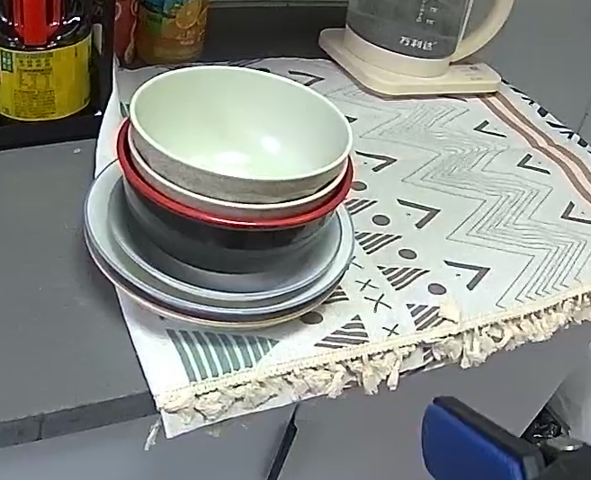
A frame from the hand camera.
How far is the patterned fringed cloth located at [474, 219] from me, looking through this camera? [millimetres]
632 mm
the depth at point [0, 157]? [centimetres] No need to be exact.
57 cm
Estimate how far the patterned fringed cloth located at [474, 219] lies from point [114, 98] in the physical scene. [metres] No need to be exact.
0.36 m
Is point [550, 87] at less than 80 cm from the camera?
No
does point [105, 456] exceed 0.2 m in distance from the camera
Yes
